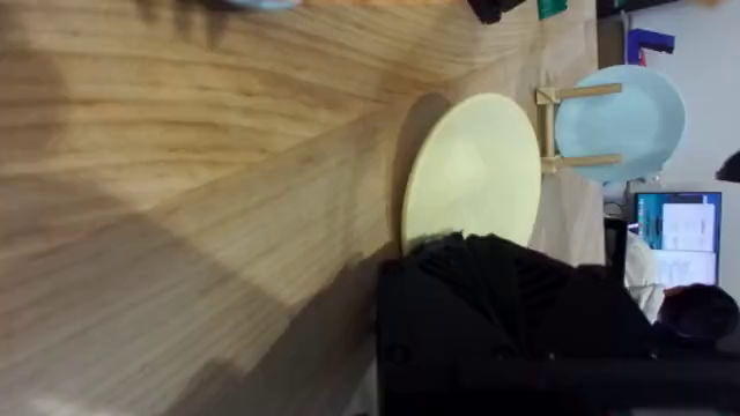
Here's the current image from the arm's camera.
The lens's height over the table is 9.4 centimeters.
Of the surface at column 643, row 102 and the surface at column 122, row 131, the surface at column 122, row 131 is lower.
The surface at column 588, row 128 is 4.1 centimeters above the table.
